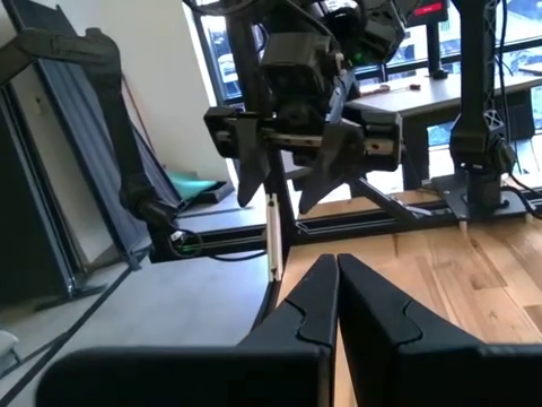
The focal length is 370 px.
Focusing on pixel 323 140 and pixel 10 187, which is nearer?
pixel 323 140

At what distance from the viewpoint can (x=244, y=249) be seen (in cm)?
72.7

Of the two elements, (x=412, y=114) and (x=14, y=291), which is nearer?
(x=412, y=114)

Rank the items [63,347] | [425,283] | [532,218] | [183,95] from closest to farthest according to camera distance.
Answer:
[425,283], [532,218], [63,347], [183,95]

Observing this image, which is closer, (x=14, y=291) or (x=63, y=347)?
(x=63, y=347)

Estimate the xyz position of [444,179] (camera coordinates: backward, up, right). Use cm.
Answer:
(-74.0, 5.2, 36.8)

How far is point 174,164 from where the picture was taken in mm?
3686

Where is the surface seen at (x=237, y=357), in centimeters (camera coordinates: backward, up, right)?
(-3.5, -1.4, -0.3)

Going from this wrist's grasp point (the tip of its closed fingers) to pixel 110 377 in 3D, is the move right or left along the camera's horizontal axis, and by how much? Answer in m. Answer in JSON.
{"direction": "left", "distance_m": 0.036}

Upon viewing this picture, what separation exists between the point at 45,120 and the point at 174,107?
117.9 cm

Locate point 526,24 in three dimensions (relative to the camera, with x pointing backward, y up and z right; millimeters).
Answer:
(-2961, 1575, 2242)

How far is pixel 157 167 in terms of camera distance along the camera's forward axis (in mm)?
3321

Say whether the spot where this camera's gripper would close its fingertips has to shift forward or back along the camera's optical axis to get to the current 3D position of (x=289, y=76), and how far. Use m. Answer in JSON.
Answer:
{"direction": "forward", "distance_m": 0.196}

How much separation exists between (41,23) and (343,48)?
2752mm

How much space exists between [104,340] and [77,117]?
4.856 feet

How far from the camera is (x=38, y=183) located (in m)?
2.444

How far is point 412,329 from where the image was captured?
5.9 centimetres

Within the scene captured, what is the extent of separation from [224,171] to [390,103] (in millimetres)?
2851

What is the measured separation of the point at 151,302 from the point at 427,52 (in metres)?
1.955

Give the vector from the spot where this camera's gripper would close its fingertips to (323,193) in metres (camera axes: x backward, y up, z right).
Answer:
(-0.197, 0.026, 0.024)

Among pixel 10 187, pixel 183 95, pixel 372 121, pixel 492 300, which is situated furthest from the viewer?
pixel 183 95

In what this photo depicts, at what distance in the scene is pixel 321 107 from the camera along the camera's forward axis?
32.4 centimetres

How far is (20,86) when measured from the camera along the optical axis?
8.157 ft

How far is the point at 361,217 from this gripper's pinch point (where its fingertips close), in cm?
60.4

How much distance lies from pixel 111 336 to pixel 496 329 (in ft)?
6.671

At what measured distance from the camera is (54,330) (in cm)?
219.8

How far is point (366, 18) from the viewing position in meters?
0.369
